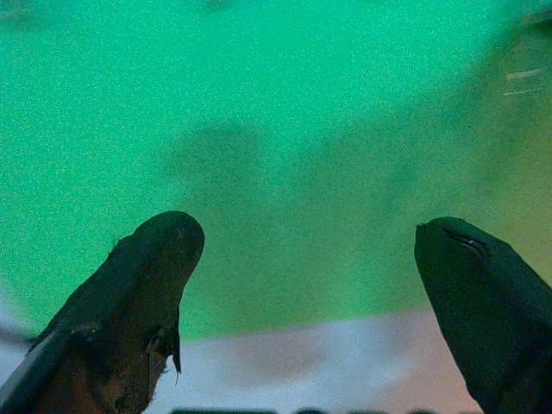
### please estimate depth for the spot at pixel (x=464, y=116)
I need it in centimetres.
22.4cm

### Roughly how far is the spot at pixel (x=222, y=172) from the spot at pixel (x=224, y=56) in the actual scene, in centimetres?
7.0cm

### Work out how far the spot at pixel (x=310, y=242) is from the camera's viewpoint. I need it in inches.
10.6in

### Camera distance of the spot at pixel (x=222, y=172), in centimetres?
22.4cm

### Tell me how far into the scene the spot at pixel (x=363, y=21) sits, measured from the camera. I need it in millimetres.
185mm

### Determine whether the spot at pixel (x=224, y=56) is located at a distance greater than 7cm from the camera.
Yes

